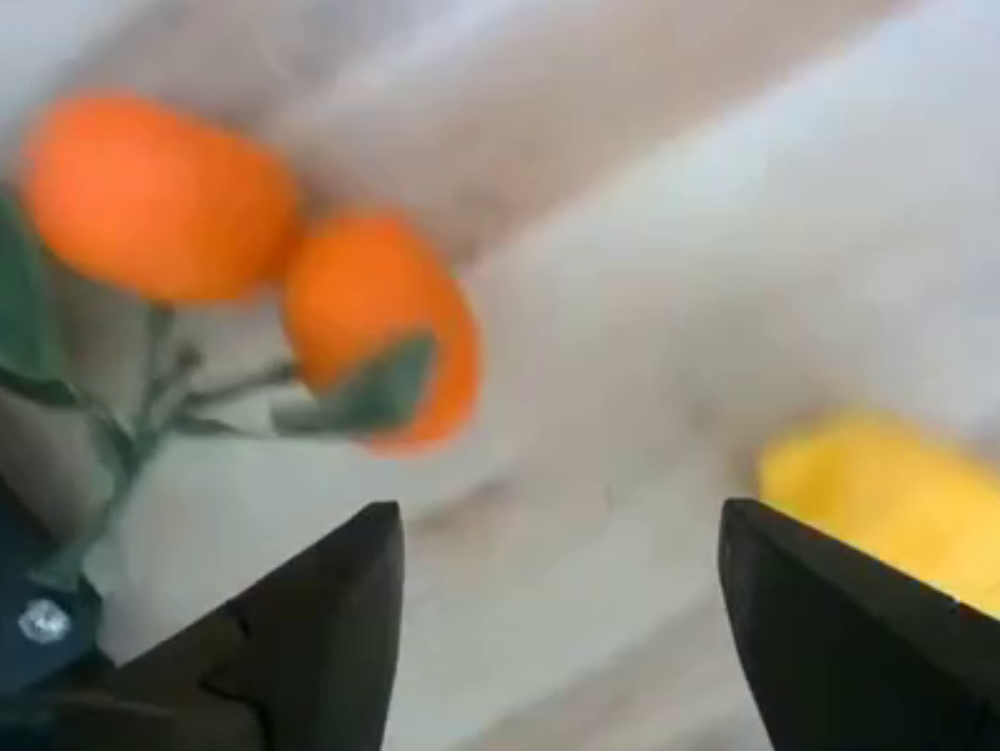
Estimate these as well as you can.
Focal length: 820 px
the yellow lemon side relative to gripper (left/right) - right
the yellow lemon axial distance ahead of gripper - 0.036 m
